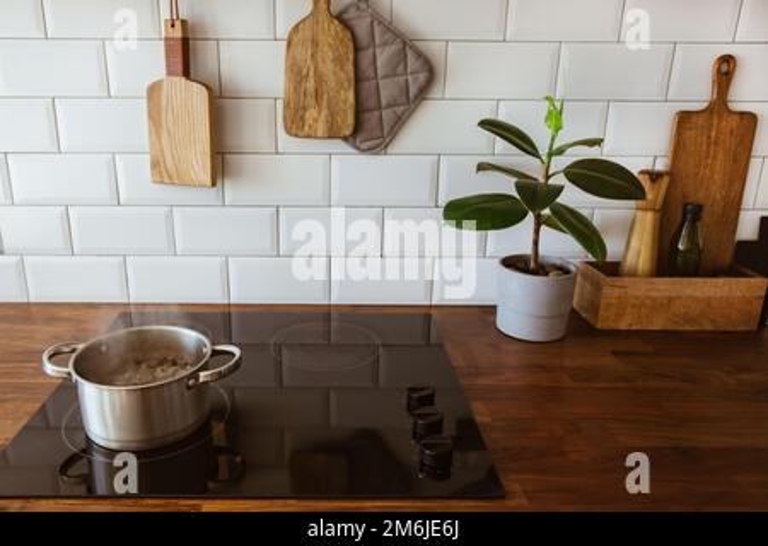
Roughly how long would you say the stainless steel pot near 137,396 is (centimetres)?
approximately 25.6 cm
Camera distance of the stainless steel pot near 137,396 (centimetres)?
approximately 111.0 cm
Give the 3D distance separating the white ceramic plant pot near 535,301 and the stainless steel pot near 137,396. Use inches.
approximately 25.7 in
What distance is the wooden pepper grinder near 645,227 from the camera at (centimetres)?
approximately 150.8 cm
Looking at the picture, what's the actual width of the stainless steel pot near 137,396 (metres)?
approximately 0.160 m
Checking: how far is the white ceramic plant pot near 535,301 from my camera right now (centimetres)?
approximately 141.3 cm
